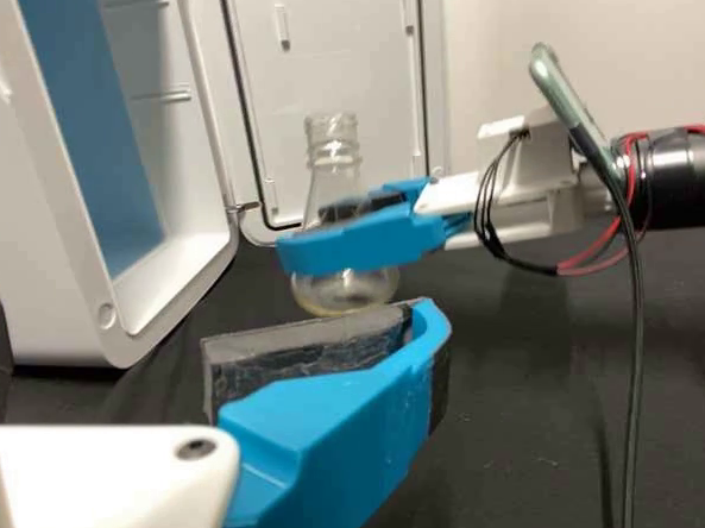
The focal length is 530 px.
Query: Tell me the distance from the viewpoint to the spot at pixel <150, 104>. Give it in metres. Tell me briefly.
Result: From the viewpoint of this photo, the spot at pixel <150, 104> is 0.561 metres away.
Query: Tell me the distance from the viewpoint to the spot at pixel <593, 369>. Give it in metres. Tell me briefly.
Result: From the viewpoint of this photo, the spot at pixel <593, 369> is 0.376 metres away.
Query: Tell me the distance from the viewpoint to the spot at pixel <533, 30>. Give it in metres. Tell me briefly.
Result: From the viewpoint of this photo, the spot at pixel <533, 30> is 0.658 metres away.
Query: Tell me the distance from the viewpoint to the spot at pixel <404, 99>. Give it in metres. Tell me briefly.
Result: From the viewpoint of this photo, the spot at pixel <404, 99> is 0.620 metres away.
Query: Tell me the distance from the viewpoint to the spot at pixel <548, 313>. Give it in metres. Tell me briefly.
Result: From the viewpoint of this photo, the spot at pixel <548, 313> is 0.448 metres away.
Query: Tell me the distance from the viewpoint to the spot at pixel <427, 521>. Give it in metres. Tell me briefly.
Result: From the viewpoint of this photo, the spot at pixel <427, 521> is 0.280 metres away.
